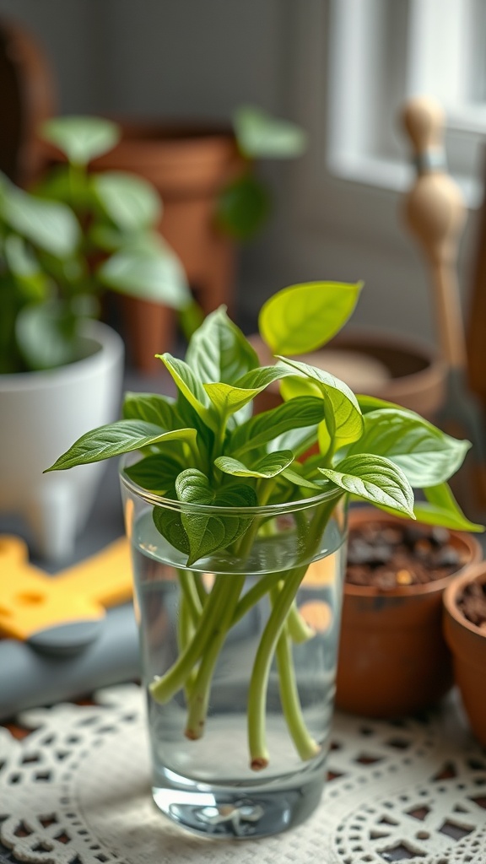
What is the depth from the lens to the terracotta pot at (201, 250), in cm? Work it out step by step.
Opposite edges: (125, 125), (169, 351)
True span parallel to the image plane ≈ 14.2 cm
Span in the image = √((169 − 125)² + (351 − 125)²) = 230 px
Focal length ≈ 1880 px
Depth = focal length × true span / span in the image = 1880 × 14.2 / 230 = 116.1 cm
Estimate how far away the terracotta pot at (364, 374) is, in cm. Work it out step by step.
Opposite edges: (260, 363), (444, 369)
True span parallel to the image plane ≈ 9.5 cm
Span in the image = √((444 − 260)² + (369 − 363)²) = 184 px
Depth = focal length × true span / span in the image = 1880 × 9.5 / 184 = 97.1 cm
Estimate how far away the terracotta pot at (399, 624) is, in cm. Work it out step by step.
Opposite edges: (383, 512), (383, 718)
True span parallel to the image plane ≈ 8.6 cm
Span in the image = 718 − 512 = 206 px
Depth = focal length × true span / span in the image = 1880 × 8.6 / 206 = 78.5 cm
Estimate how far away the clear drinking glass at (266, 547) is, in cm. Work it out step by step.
Opposite edges: (236, 509), (236, 838)
True span parallel to the image plane ≈ 12.6 cm
Span in the image = 838 − 509 = 329 px
Depth = focal length × true span / span in the image = 1880 × 12.6 / 329 = 72.0 cm
